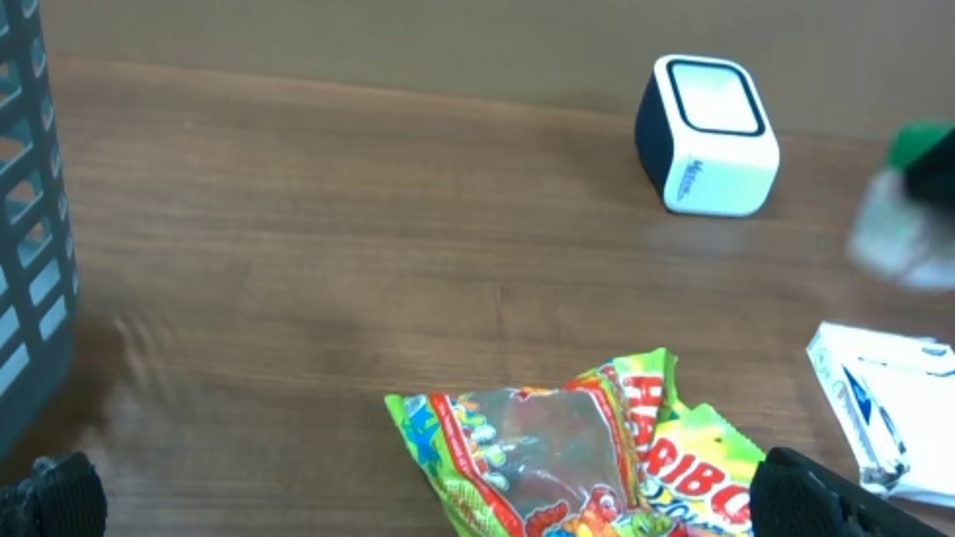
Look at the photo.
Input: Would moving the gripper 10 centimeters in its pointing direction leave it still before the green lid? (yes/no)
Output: yes
